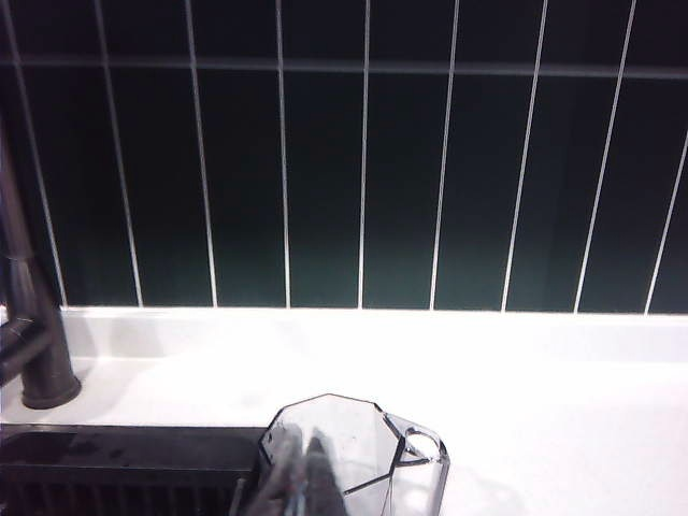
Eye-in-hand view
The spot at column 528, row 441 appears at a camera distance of 0.424 m.
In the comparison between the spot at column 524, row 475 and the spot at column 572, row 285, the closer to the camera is the spot at column 524, row 475.
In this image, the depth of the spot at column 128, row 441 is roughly 0.403 m.
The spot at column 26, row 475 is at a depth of 0.379 m.
